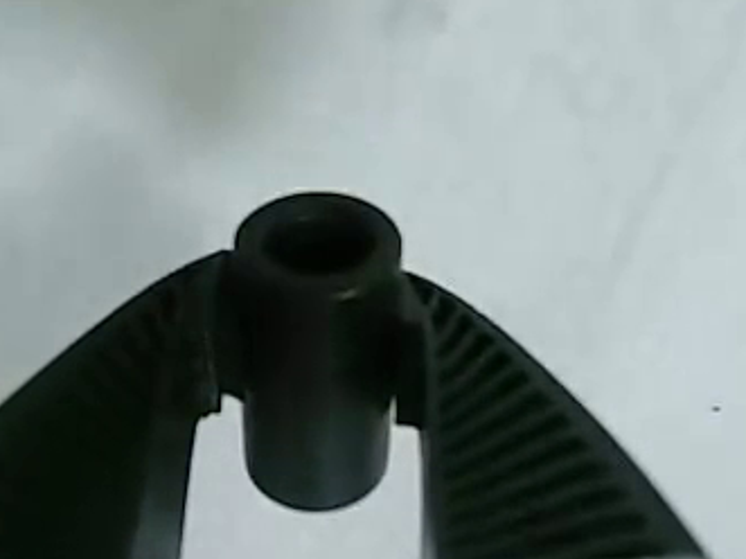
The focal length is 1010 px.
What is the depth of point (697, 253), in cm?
16.5
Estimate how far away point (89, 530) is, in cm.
8.5
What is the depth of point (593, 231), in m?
0.16
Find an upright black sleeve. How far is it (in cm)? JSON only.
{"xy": [318, 379], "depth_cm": 12.2}
